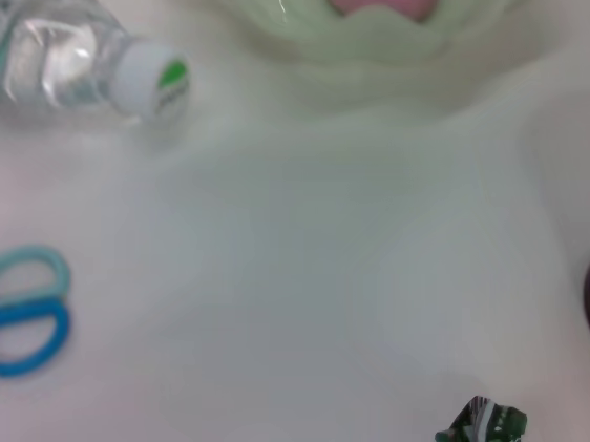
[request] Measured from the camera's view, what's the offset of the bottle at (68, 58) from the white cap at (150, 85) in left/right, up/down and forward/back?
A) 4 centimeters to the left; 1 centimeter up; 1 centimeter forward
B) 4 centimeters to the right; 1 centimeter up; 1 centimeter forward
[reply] A)
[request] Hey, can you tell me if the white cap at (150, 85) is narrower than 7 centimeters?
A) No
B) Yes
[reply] B)
